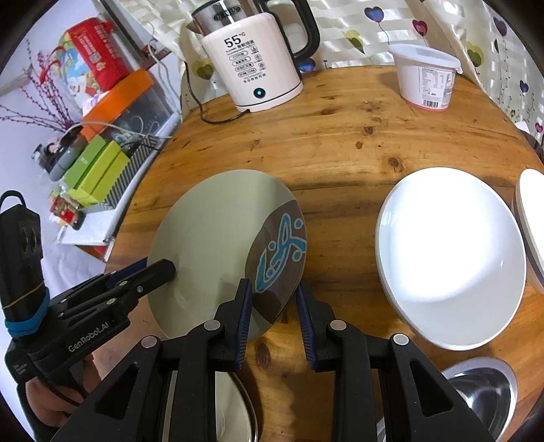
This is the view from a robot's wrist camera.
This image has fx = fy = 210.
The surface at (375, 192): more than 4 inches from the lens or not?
Yes.

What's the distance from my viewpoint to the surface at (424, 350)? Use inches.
4.1

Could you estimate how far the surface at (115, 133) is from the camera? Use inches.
16.2

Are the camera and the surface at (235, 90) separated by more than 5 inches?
Yes.

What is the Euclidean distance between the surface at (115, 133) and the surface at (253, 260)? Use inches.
22.7

